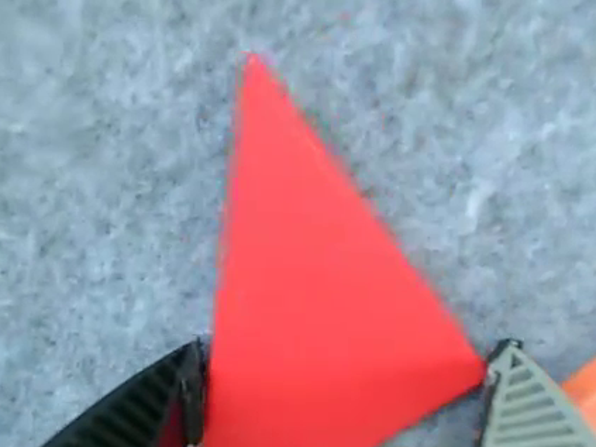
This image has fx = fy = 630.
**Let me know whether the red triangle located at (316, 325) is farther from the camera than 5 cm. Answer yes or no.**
Yes.

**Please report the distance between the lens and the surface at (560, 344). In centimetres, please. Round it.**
Its depth is about 12 cm.

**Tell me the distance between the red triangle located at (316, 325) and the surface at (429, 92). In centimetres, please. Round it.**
Estimated: 4 cm.

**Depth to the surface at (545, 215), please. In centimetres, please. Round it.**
The depth is 11 cm.

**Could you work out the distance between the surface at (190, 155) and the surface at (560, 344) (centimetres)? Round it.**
About 7 cm.

